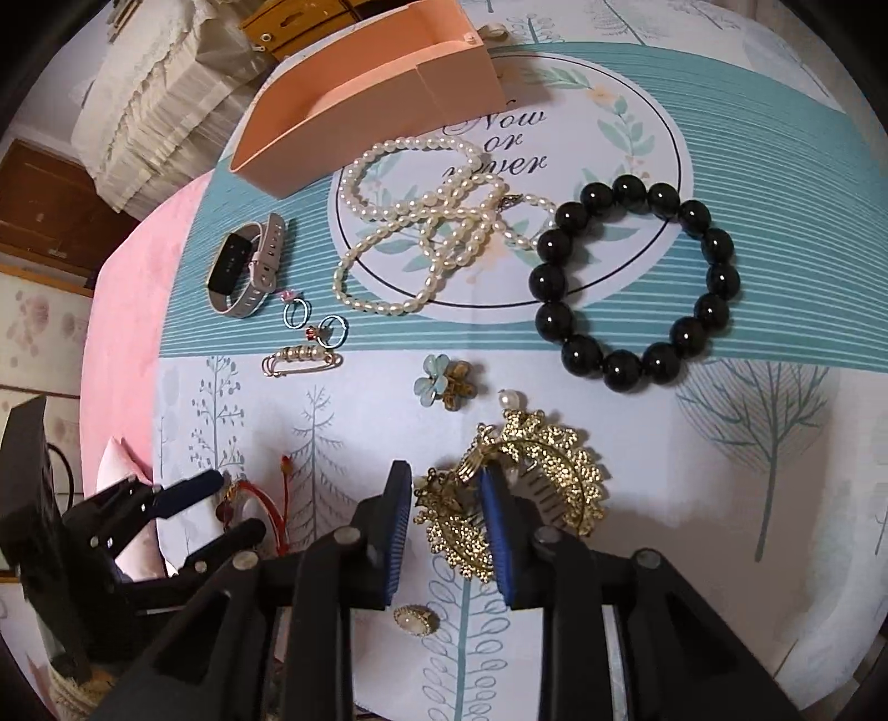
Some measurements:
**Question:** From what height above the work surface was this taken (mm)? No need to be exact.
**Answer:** 129 mm

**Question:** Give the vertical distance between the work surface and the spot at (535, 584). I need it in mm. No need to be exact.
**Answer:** 58 mm

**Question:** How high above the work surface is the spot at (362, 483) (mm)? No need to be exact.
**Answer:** 0 mm

